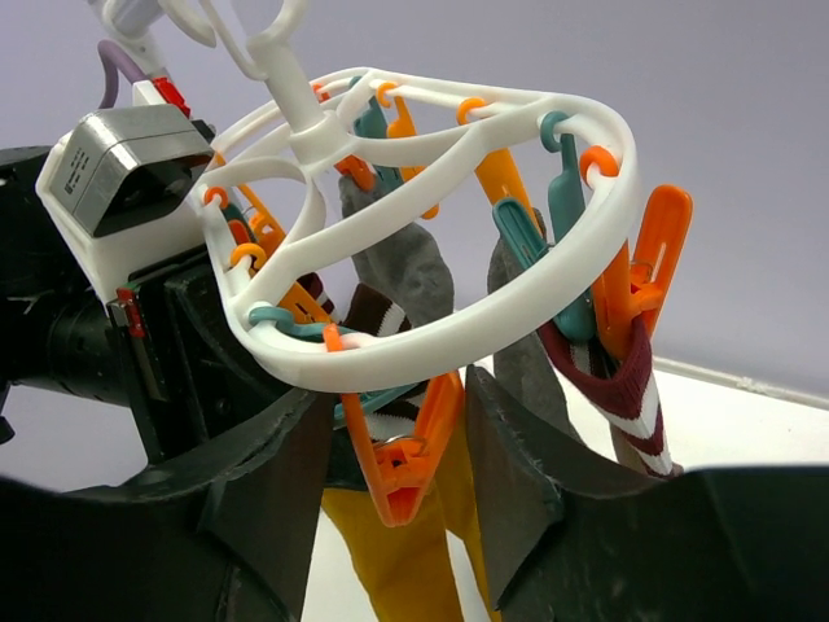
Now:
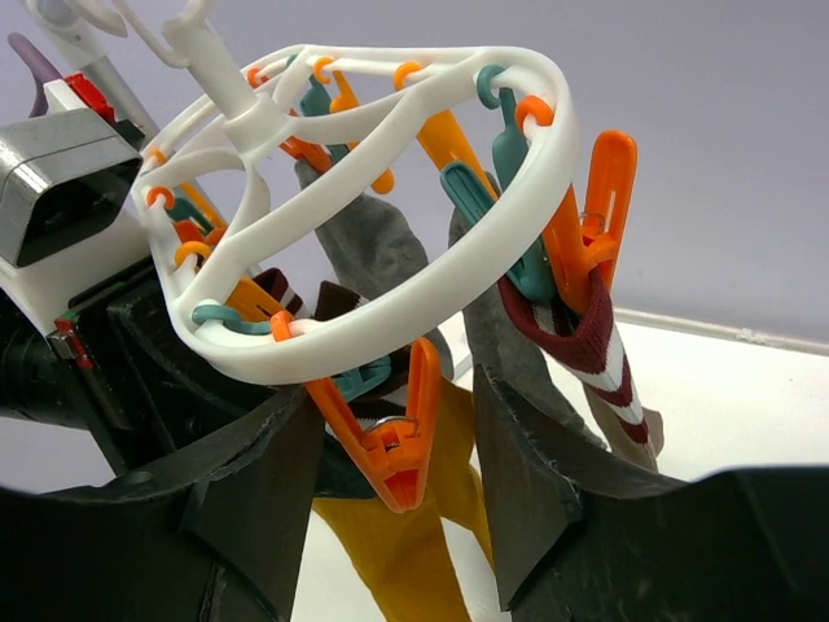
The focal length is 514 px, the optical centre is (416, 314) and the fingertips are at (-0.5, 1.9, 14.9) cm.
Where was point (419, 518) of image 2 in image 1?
[420, 526]
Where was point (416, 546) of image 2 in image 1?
[419, 548]
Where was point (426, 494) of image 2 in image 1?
[422, 508]
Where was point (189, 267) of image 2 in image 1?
[244, 268]
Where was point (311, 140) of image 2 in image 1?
[366, 159]
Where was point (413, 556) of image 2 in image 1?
[415, 559]
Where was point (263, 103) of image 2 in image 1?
[330, 120]
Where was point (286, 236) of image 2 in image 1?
[340, 251]
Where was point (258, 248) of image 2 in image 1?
[313, 259]
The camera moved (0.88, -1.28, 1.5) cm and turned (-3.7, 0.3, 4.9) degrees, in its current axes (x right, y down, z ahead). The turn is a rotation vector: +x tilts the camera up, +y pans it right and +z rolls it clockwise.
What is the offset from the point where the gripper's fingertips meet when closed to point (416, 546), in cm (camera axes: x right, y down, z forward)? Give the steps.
In image 1: (419, 548)
Lens distortion: small
With the camera's turn undone = (419, 548) rotated by (3.7, -0.3, -4.9) degrees = (434, 508)
Disparity in y = 508 - 546 = -38 px
Pixels from centre = 508 - 314 = 194 px
Depth = (focal length · move down - pixels from centre · move ahead) / disparity = (514 · (-1.28) - 194 · 1.5) / (-38) = (-657.92 - 291) / (-38) = -948.92 / (-38) = 25.0 cm
Right of the camera = (x - centre x) · depth / focal length = (416 - 416) · 25.0 / 514 = 0.0 cm
Down from the camera = (y - centre y) · depth / focal length = (546 - 314) · 25.0 / 514 = 11.3 cm
Offset = (right, down, depth) - fingertips = (0.0, 11.3, 25.0) - (-0.5, 1.9, 14.9) = (0.5, 9.4, 10.1) cm
Would closing now pinch that exact spot? no
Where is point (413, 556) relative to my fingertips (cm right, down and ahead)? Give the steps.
In image 1: (415, 559)
Lens distortion: small
With the camera's turn undone = (415, 559) rotated by (3.7, -0.3, -4.9) degrees = (431, 519)
Disparity in y = 519 - 556 = -37 px
Pixels from centre = 519 - 314 = 205 px
Depth = (focal length · move down - pixels from centre · move ahead) / disparity = (514 · (-1.28) - 205 · 1.5) / (-37) = (-657.92 - 307.5) / (-37) = -965.42 / (-37) = 26.1 cm
Right of the camera = (x - centre x) · depth / focal length = (413 - 416) · 26.1 / 514 = -0.2 cm
Down from the camera = (y - centre y) · depth / focal length = (556 - 314) · 26.1 / 514 = 12.3 cm
Offset = (right, down, depth) - fingertips = (-0.2, 12.3, 26.1) - (-0.5, 1.9, 14.9) = (0.3, 10.4, 11.2) cm
Would closing now pinch that exact spot? no
